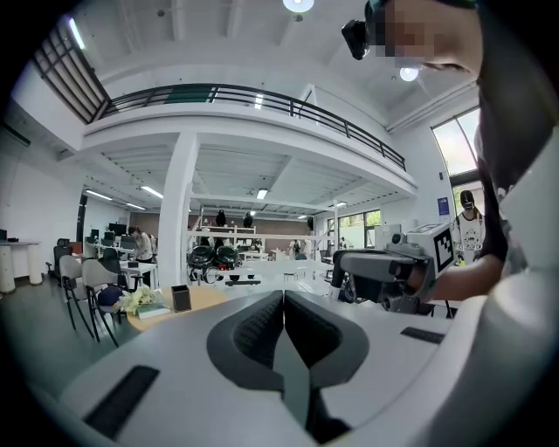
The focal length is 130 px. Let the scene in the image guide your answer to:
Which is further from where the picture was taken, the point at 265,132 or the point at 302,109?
the point at 302,109

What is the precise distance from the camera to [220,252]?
151.8 cm

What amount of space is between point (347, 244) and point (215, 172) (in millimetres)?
5815

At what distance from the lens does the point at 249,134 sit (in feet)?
4.812

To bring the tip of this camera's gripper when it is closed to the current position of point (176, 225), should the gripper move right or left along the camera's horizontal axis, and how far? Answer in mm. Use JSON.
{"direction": "left", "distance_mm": 1089}

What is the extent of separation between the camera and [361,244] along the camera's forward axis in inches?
199.09

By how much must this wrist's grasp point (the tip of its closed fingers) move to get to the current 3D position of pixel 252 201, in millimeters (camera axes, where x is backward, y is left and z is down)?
(-1422, 353, -330)

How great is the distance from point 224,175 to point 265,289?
106.79 inches

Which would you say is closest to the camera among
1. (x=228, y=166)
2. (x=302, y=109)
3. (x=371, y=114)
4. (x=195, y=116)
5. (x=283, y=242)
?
(x=195, y=116)

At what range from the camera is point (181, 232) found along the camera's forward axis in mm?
1246

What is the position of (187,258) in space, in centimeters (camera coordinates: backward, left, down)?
(-132.0, 110.1, 40.2)

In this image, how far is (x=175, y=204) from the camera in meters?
1.153

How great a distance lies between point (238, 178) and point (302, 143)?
204.0 cm

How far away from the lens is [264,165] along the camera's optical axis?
259.3 centimetres

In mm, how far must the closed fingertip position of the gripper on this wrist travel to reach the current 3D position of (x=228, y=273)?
1485

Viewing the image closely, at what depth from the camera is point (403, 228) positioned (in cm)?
328.6

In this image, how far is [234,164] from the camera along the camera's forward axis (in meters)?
2.520

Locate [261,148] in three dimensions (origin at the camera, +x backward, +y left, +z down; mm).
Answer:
(-1713, 288, -1077)

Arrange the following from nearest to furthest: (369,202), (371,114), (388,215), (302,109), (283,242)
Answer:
1. (302,109)
2. (371,114)
3. (388,215)
4. (369,202)
5. (283,242)

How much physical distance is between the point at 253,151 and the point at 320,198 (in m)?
3.068

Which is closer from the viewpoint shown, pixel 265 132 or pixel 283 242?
pixel 265 132

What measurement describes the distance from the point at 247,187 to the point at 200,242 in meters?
2.374

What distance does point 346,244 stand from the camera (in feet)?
18.770

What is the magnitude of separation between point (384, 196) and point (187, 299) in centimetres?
546.8

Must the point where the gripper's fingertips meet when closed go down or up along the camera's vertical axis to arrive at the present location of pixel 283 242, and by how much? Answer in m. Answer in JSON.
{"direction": "down", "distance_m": 0.855}

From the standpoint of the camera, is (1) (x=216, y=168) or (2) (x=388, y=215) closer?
(1) (x=216, y=168)

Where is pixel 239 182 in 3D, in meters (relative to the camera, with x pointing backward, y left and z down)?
(-3.390, 1.141, -1.153)
